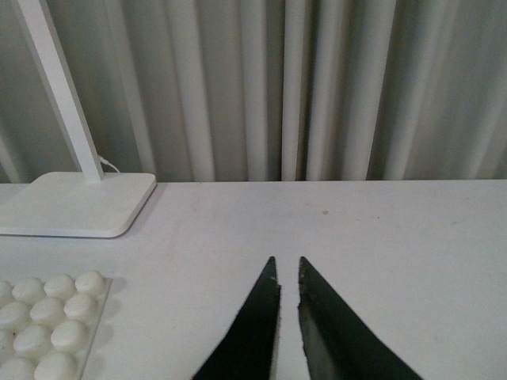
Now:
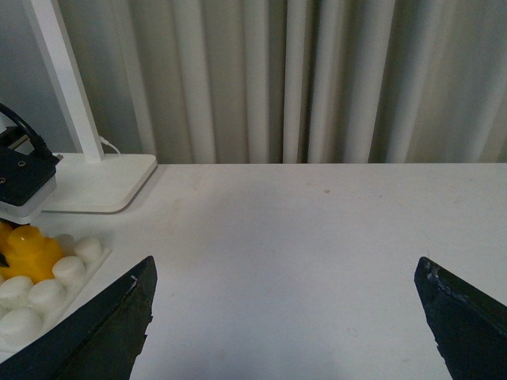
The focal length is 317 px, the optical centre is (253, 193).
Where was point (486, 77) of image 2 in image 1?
[484, 95]
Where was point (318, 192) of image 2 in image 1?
[316, 213]
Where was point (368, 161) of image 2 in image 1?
[367, 176]
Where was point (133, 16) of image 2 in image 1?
[130, 37]
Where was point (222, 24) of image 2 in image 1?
[219, 45]
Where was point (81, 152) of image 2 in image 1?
[80, 171]
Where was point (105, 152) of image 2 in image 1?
[105, 171]
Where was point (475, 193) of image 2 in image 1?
[472, 213]
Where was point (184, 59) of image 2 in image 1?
[182, 79]
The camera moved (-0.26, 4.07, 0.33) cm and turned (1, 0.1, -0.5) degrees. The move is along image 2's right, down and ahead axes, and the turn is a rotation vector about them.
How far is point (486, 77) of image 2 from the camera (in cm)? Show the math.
Same point in image 1: (484, 95)
Lens distortion: small
Corrected for the turn = (484, 95) rotated by (-1, -0.1, 0.5) degrees = (483, 103)
Parallax in y = 103 - 77 = 26 px
Pixels from centre = 103 - 193 = -90 px
Depth = (focal length * move down - pixels from centre * move ahead) / parallax = (317 * 4.07 - (-90) * 0.33) / 26 = (1290.19 - (-29.7)) / 26 = 1319.89 / 26 = 50.8 cm
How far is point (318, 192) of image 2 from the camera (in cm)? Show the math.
Same point in image 1: (316, 213)
Lens distortion: small
Corrected for the turn = (316, 213) rotated by (-1, -0.1, 0.5) degrees = (315, 219)
Parallax in y = 219 - 192 = 27 px
Pixels from centre = 219 - 193 = 26 px
Depth = (focal length * move down - pixels from centre * move ahead) / parallax = (317 * 4.07 - 26 * 0.33) / 27 = (1290.19 - 8.58) / 27 = 1281.61 / 27 = 47.5 cm
